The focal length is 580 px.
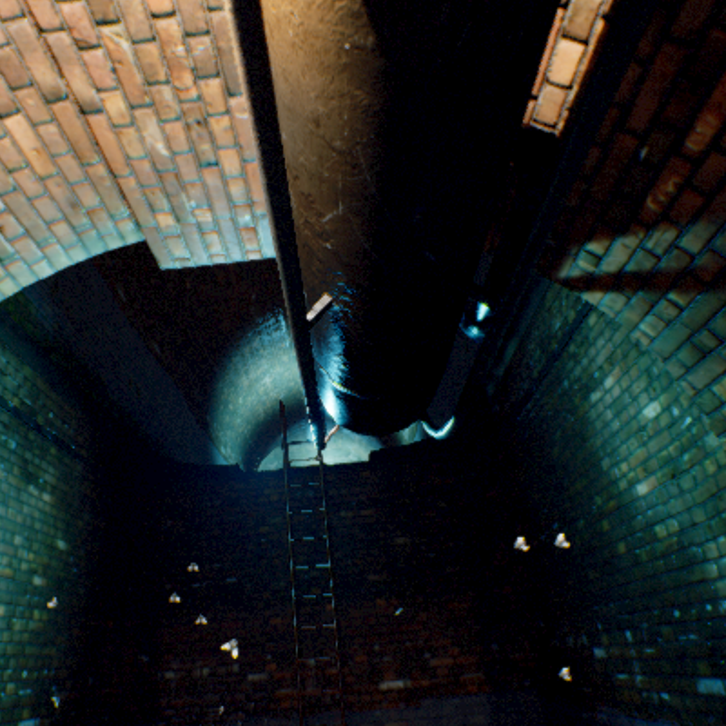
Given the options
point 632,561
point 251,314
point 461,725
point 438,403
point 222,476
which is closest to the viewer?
point 632,561

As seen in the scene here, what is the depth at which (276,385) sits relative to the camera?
1560 cm

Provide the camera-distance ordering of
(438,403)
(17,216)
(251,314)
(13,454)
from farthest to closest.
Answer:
(251,314) → (438,403) → (13,454) → (17,216)

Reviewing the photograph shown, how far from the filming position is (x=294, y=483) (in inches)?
276

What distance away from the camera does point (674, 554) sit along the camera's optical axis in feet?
11.4

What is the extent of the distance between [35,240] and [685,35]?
2595mm

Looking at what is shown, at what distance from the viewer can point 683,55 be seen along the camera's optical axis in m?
1.83

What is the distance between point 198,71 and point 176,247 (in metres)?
0.97

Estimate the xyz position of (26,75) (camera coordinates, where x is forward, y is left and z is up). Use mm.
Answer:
(2069, 1225, 1029)

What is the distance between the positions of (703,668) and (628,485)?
1.11 metres

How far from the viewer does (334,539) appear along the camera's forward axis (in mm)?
6695

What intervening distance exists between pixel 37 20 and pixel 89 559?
535 cm

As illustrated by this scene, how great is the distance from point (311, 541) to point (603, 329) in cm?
411

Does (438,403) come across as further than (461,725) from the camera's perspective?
Yes

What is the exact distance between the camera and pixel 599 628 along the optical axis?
178 inches

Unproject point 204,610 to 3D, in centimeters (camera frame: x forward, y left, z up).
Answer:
(629, 183, -285)

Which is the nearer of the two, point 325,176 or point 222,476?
point 325,176

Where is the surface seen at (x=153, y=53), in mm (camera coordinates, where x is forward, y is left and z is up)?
(2000, 725, 1043)

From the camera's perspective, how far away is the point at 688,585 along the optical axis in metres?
3.35

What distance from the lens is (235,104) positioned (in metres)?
2.22

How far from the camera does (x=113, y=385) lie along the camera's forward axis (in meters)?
7.04

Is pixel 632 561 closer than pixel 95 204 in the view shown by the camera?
No

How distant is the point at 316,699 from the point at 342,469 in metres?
2.56
